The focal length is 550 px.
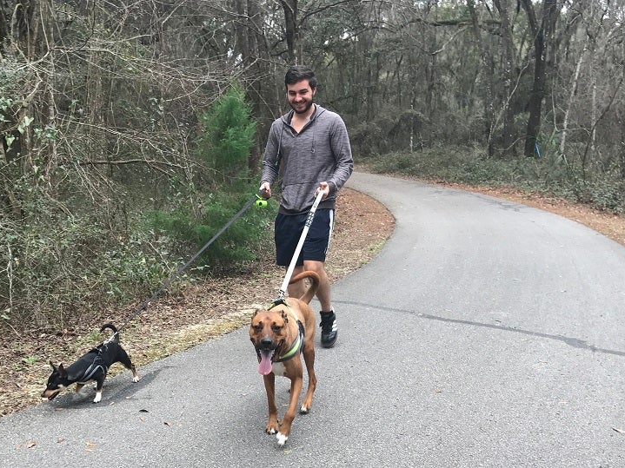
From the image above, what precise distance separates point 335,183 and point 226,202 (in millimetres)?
3960

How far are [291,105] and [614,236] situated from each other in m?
9.48

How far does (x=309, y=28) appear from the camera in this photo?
72.7 ft

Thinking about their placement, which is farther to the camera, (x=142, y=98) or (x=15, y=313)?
(x=142, y=98)

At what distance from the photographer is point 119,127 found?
7.70 m

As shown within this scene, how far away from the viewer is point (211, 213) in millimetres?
7845

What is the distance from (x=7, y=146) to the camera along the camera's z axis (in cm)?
653

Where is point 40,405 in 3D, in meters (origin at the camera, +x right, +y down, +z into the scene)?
(-1.88, 1.19, 3.80)

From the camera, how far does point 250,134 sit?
823cm

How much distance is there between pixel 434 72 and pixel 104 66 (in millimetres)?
27851

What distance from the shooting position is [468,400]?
13.0 ft

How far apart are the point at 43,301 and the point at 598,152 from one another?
19869 millimetres

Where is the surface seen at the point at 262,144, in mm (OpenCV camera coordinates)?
(-1451, -2569, 15889)

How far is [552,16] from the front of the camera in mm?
23005

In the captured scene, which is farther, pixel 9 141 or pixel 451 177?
pixel 451 177

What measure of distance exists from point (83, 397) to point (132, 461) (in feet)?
3.12

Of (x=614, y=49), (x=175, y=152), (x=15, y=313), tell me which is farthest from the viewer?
(x=614, y=49)

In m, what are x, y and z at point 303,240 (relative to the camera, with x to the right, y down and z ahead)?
(-0.06, 0.05, 4.03)

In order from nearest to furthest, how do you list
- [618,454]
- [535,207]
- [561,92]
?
1. [618,454]
2. [535,207]
3. [561,92]

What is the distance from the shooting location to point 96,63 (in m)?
7.02

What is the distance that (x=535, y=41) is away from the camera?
929 inches

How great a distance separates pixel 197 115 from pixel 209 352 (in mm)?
4644

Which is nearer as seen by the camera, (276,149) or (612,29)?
(276,149)
